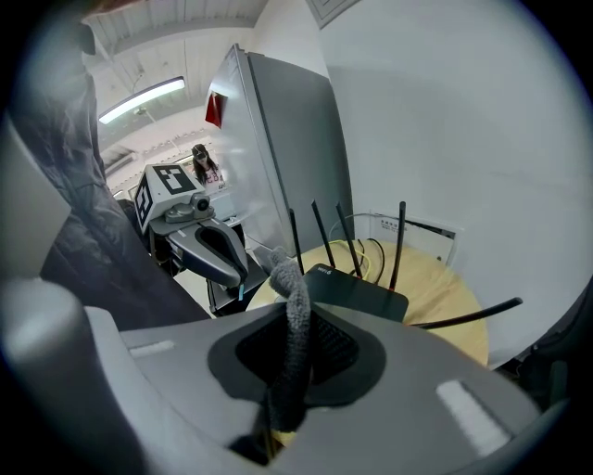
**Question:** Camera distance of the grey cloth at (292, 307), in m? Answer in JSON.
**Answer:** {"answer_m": 0.091}

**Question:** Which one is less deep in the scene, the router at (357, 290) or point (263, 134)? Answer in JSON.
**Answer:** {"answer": "router at (357, 290)"}

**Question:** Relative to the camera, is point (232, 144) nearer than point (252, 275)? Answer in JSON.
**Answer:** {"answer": true}

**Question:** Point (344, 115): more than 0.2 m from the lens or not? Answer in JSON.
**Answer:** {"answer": true}

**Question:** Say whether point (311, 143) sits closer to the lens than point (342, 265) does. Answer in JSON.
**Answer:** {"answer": false}

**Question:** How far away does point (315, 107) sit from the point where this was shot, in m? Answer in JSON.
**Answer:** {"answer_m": 0.500}

